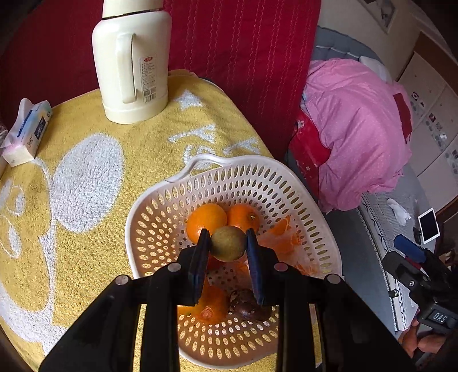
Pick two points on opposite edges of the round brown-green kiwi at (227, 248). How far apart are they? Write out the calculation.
True span: about 2.4 cm
Edge pixels: (227, 261), (229, 225)
Span in pixels = sqrt((229 - 227)^2 + (261 - 225)^2) = 36 px
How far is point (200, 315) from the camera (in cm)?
12.3
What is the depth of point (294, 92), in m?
0.86
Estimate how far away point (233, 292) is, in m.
0.14
